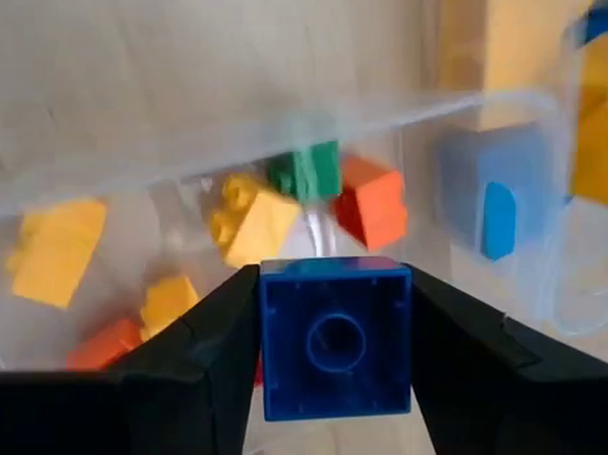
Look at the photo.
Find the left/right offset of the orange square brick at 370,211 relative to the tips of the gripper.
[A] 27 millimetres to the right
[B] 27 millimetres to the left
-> A
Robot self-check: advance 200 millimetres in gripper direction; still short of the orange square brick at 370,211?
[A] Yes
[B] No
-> B
